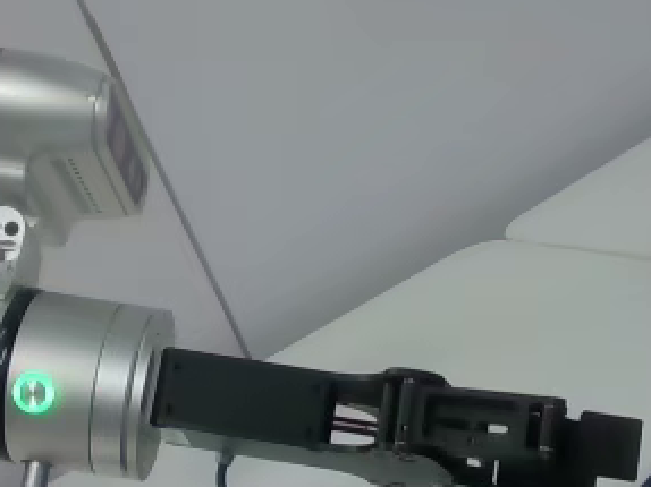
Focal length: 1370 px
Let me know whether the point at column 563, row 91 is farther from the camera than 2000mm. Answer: Nope
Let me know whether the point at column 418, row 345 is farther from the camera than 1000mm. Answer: Nope
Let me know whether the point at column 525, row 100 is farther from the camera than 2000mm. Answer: Nope
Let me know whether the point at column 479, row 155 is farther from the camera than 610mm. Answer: Yep
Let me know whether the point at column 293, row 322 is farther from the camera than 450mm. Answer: Yep
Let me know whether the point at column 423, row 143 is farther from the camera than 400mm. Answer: Yep
